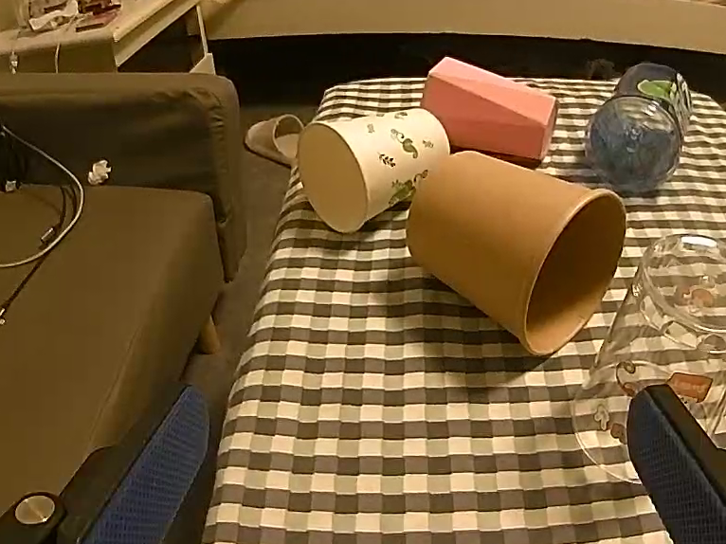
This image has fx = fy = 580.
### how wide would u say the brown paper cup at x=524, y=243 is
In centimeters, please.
7.4

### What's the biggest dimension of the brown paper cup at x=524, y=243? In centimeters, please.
11.8

